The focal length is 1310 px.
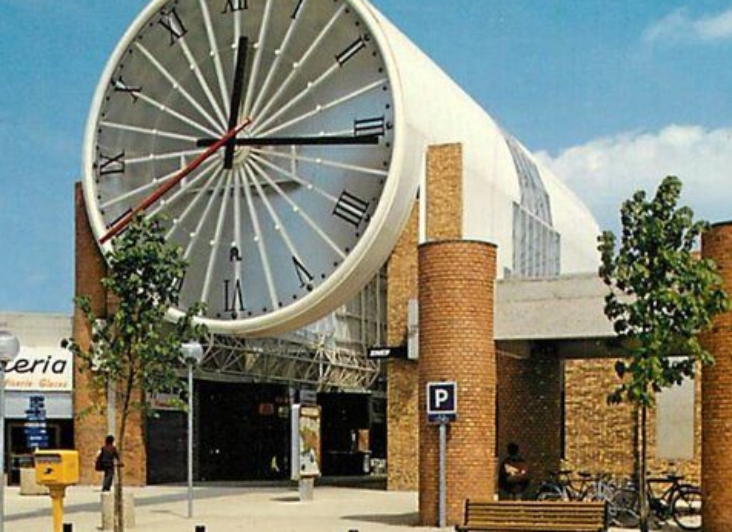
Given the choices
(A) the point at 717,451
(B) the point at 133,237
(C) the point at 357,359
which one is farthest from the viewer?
(C) the point at 357,359

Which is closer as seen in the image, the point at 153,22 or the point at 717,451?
the point at 717,451

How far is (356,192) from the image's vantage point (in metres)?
36.1

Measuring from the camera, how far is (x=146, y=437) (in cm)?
3895

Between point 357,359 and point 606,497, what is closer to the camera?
point 606,497

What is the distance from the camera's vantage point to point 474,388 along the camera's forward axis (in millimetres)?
21643

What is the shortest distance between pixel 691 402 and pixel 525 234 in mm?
11784

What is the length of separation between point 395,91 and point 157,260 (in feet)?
63.9

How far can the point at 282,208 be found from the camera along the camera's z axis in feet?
122

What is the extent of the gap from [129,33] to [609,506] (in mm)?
23176

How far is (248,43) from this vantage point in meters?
37.6

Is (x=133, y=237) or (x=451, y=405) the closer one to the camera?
(x=133, y=237)

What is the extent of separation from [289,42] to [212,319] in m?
8.16

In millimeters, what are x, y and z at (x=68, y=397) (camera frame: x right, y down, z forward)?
(-9274, 4098, 40877)

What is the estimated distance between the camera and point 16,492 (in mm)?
36410

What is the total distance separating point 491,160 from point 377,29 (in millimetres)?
7203

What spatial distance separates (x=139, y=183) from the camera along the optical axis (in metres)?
39.6

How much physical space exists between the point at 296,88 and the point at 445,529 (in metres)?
19.1

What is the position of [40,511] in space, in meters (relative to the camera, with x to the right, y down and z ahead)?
(-6.96, 5.25, 28.03)

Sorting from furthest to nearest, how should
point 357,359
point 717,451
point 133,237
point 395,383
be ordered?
point 357,359, point 395,383, point 717,451, point 133,237

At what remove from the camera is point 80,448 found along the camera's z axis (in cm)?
3914

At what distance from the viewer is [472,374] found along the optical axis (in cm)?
2166

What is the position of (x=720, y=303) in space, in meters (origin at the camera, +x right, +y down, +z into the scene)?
(3.64, 0.39, 13.46)
